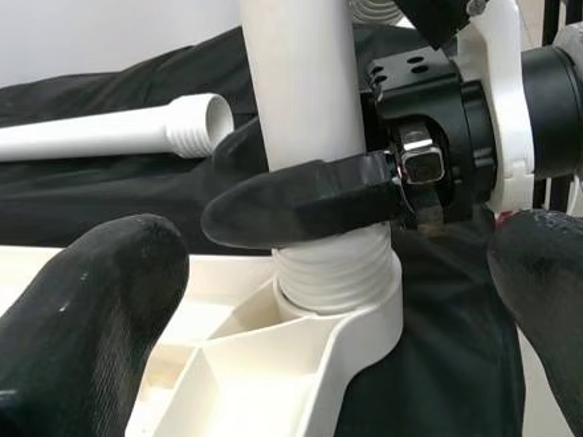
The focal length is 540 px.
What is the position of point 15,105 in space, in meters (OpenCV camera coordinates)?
(-0.330, -0.135, 0.636)

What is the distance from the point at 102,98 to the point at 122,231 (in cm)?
55.5

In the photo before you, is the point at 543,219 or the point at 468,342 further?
the point at 468,342

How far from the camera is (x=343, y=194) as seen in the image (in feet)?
0.603

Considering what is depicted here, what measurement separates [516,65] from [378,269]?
9.6 cm

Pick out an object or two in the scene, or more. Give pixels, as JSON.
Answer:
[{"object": "ridged thread", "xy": [330, 273]}]

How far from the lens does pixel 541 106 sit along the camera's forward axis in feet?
0.586

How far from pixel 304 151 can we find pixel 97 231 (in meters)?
0.113

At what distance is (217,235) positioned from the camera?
210mm

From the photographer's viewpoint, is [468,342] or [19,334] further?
[468,342]

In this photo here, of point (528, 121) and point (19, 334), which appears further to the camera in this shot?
point (528, 121)

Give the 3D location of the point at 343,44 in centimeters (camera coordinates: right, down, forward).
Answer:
(1.8, -5.9, 18.1)

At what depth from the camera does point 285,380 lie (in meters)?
0.228

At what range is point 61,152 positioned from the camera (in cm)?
47.8

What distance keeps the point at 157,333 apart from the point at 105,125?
39.6 centimetres

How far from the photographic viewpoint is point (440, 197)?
0.633ft

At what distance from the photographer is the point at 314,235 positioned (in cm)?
19.4

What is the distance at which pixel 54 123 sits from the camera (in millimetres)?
481
